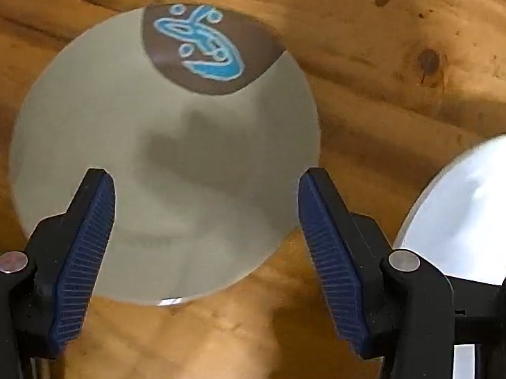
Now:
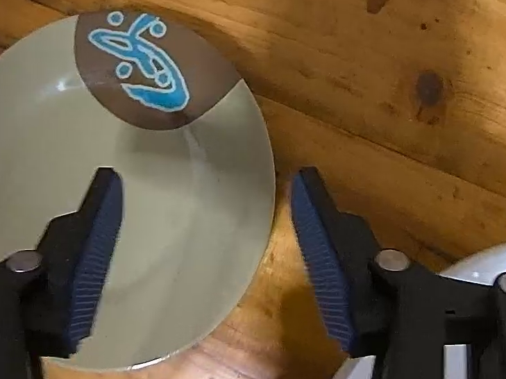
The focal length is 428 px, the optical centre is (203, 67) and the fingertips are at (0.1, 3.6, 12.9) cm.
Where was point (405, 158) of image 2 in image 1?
[416, 114]
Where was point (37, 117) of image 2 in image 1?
[105, 93]
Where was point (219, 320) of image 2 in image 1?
[270, 253]
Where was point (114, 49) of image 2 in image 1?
[177, 34]
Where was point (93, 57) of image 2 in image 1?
[158, 41]
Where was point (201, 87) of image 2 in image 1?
[253, 59]
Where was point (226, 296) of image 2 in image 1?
[274, 233]
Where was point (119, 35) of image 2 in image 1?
[181, 22]
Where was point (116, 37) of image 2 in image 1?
[178, 24]
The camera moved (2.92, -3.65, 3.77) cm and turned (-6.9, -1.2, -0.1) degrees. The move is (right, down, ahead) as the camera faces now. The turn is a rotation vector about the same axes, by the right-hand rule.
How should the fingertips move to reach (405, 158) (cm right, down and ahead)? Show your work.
In image 1: (416, 114)
Lens distortion: large, but it has little effect on this depth
Without the rotation = (416, 114) rotated by (6.9, 1.2, 0.1) degrees = (426, 63)
Disparity in y = 63 - 158 = -95 px
Pixels from centre = 63 - 67 = -4 px
Depth = (focal length × move down - pixels from centre × move ahead) / disparity = (428 × (-3.65) - (-4) × 3.77) / (-95) = (-1562.2 - (-15.08)) / (-95) = -1547.12 / (-95) = 16.3 cm
Right of the camera ≈ 8.5 cm
Down from the camera ≈ 3.8 cm
Offset = (right, down, depth) - fingertips = (8.5, 3.8, 16.3) - (0.1, 3.6, 12.9) = (8.4, 0.2, 3.4) cm
Would closing now pinch that exact spot? no
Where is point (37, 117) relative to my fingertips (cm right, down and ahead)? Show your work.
In image 1: (105, 93)
Lens distortion: too large to triangulate
Depth ≈ 18.1 cm
Right of the camera ≈ -7.5 cm
Down from the camera ≈ 2.2 cm
Offset = (right, down, depth) - fingertips = (-7.5, 2.2, 18.1) - (0.1, 3.6, 12.9) = (-7.6, -1.4, 5.2) cm
Would closing now pinch that exact spot? no
